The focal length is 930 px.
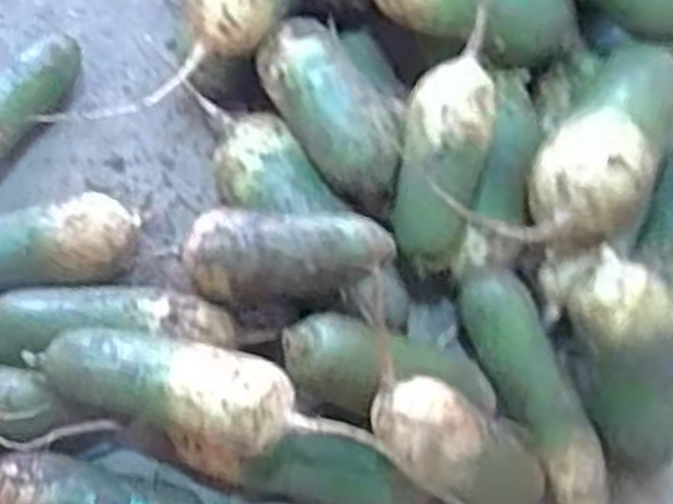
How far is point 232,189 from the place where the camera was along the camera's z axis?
0.704 m

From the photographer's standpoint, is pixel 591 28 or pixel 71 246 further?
pixel 591 28

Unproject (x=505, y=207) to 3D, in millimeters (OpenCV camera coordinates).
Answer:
(118, -30, 692)

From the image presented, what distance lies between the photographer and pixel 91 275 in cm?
67.0

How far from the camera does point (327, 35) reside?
0.717 m

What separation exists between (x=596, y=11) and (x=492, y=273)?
0.209 metres

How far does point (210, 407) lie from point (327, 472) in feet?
0.376

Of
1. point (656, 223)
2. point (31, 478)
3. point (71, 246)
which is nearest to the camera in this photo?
point (31, 478)

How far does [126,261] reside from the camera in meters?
0.678

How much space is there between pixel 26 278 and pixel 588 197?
1.290ft

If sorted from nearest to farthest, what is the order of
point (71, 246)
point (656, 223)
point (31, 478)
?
point (31, 478) < point (71, 246) < point (656, 223)

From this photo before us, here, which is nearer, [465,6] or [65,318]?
[65,318]

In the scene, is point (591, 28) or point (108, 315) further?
point (591, 28)

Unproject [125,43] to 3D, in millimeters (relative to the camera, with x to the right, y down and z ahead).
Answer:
(-182, -179, 798)

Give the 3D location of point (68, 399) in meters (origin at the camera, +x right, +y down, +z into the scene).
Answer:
(-0.183, 0.100, 0.609)

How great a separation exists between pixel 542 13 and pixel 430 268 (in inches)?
8.06

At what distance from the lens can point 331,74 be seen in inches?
27.12

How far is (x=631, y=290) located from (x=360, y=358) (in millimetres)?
187

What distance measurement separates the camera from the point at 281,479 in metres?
0.632

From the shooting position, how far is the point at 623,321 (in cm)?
63.8

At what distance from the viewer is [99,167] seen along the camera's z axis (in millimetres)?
751

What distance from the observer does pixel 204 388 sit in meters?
0.559

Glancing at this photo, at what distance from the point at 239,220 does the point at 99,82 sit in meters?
0.229
